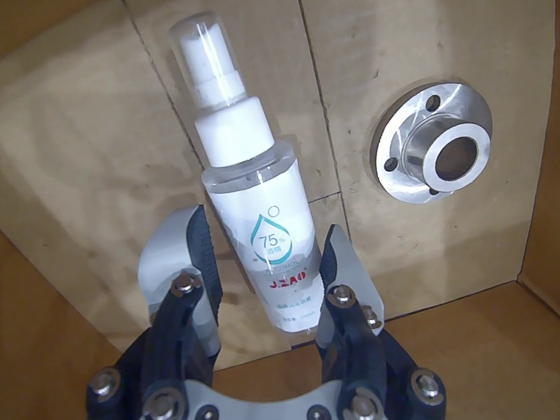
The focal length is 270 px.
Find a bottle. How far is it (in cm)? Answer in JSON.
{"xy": [252, 181], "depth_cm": 10.3}
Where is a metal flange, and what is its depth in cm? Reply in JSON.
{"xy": [431, 144], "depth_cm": 12.2}
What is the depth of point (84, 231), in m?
0.150
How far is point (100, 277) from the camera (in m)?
0.163
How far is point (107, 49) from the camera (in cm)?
11.4
